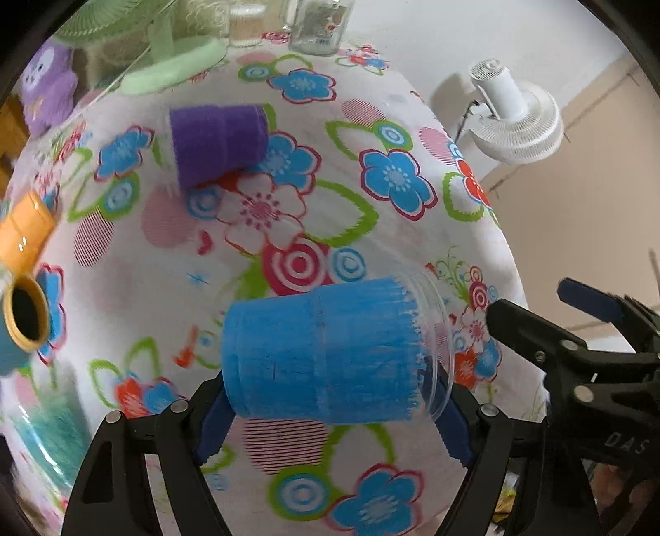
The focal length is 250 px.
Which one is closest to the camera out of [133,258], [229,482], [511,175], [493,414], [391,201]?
[493,414]

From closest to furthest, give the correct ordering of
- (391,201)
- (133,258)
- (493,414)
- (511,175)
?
1. (493,414)
2. (133,258)
3. (391,201)
4. (511,175)

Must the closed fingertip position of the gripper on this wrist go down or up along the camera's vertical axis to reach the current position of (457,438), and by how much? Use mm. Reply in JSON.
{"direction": "down", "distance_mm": 17}

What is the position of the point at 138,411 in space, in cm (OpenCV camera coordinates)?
(-14.2, 9.1, 12.9)

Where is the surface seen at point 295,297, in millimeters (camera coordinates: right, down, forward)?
(-14, 4, 98)

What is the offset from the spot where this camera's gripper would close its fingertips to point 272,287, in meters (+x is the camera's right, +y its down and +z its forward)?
(-0.041, -0.035, 0.043)

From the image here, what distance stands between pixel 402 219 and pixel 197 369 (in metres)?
0.201

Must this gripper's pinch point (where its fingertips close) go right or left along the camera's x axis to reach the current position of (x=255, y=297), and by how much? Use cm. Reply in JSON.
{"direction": "left", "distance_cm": 5.3}

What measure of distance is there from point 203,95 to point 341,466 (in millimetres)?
390

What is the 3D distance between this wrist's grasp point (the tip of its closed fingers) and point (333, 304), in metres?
0.049

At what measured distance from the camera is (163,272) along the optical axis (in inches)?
6.18

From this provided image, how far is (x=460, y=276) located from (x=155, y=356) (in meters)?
0.258

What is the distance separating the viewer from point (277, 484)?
139 mm

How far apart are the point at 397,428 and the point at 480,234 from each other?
0.677ft

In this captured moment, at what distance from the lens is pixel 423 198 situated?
224 mm

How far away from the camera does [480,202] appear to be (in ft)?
0.808

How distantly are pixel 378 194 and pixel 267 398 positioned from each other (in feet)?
0.619

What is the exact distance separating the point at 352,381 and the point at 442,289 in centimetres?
15.3

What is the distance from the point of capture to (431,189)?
23.0cm

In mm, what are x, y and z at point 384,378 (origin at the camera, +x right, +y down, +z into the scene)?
(18, 31, 81)

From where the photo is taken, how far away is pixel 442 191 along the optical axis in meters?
0.233

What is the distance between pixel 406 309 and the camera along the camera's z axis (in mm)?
87

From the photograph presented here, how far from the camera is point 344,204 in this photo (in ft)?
0.660

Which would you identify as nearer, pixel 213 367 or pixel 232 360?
pixel 232 360

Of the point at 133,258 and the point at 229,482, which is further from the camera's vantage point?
the point at 133,258

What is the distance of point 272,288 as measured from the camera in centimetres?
17.3

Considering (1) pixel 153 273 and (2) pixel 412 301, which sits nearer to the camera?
(2) pixel 412 301
